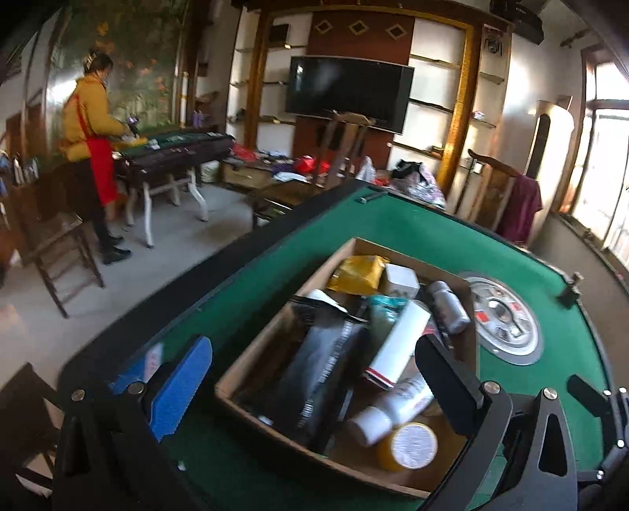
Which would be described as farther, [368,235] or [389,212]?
[389,212]

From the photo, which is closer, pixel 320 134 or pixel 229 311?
pixel 229 311

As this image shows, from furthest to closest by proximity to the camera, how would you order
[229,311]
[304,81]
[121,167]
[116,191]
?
1. [304,81]
2. [116,191]
3. [121,167]
4. [229,311]

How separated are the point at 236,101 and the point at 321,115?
3.937 feet

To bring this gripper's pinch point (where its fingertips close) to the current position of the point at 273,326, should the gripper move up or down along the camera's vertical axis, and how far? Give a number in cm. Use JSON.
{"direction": "down", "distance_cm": 2.3}

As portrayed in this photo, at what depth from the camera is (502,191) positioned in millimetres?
1015

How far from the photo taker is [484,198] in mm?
1094

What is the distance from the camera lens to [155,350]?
8.11 inches

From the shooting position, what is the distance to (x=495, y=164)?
97.9cm

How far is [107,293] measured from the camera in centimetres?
110.3

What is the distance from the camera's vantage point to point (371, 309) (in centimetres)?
27.0

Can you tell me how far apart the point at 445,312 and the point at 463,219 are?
1.783ft

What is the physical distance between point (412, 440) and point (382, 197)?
663 mm

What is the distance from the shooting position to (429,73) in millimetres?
1492

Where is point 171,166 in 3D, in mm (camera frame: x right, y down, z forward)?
(-905, -625, 1254)

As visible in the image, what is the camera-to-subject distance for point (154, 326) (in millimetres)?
229

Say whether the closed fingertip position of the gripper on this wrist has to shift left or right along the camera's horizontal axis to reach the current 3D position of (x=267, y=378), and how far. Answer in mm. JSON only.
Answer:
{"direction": "left", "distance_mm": 43}

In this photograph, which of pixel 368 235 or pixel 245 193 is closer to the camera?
pixel 368 235

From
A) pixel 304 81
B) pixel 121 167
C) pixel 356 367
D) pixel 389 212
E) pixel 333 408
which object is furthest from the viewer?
pixel 304 81

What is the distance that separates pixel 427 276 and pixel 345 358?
0.668 ft

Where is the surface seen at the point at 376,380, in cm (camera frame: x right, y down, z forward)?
(5.4, 9.9, 18.5)

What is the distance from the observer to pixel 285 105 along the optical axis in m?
2.248

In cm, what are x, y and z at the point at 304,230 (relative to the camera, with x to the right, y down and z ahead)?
(-1.8, -6.3, 44.8)

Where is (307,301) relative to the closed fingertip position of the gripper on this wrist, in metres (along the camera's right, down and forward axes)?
(-0.006, -0.001, 0.092)

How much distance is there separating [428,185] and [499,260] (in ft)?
4.764

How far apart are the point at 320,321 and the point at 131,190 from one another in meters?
2.268

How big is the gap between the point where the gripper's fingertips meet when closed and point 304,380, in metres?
0.071
